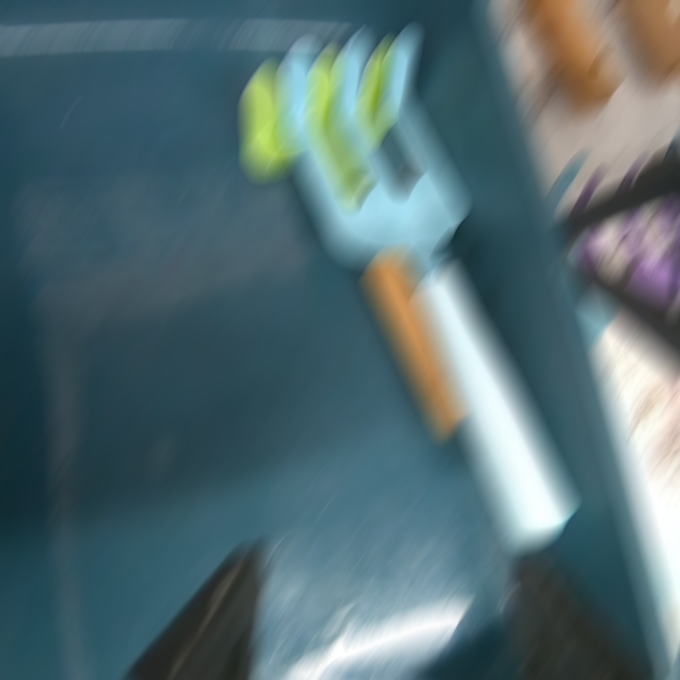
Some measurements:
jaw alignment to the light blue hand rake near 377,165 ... left by 0.3 centimetres / up by 6.3 centimetres
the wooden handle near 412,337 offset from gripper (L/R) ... right by 1.2 centimetres
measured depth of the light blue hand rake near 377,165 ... 19.2 centimetres
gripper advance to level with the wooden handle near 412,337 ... 10.5 centimetres
